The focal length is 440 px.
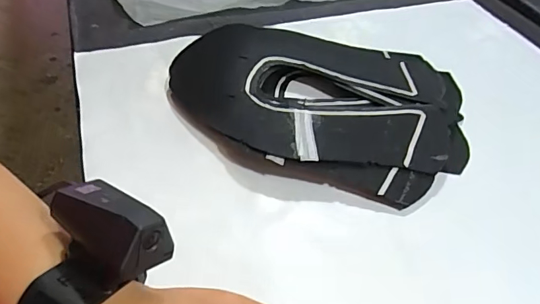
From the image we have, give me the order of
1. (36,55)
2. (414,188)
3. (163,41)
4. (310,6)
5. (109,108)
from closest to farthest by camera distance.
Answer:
1. (414,188)
2. (109,108)
3. (163,41)
4. (310,6)
5. (36,55)

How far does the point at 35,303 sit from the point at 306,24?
0.41 m

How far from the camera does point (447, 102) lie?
40.5 centimetres

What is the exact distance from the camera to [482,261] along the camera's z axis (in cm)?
32.2

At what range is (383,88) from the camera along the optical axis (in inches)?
16.11

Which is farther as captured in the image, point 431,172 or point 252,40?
point 252,40

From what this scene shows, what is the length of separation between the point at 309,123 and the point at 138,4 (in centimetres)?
28.4

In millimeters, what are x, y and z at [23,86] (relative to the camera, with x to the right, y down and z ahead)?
(-885, -236, 1584)

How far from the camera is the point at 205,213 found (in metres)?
0.33

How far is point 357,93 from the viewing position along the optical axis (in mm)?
409

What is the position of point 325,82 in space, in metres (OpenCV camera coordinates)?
(0.053, -0.067, 0.423)

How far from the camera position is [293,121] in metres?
0.37

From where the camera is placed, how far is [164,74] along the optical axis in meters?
0.43

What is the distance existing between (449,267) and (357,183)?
89 mm

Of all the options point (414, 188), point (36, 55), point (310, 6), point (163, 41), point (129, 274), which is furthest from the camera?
point (36, 55)

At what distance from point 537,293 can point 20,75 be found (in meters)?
1.75

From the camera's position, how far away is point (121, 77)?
43.5cm

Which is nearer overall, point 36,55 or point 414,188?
point 414,188

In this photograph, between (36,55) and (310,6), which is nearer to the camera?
(310,6)

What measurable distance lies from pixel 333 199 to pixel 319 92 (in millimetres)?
125

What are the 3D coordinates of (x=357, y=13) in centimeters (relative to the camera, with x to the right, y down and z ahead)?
(10.9, -17.2, 54.9)

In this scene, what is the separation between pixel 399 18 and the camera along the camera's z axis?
555 millimetres
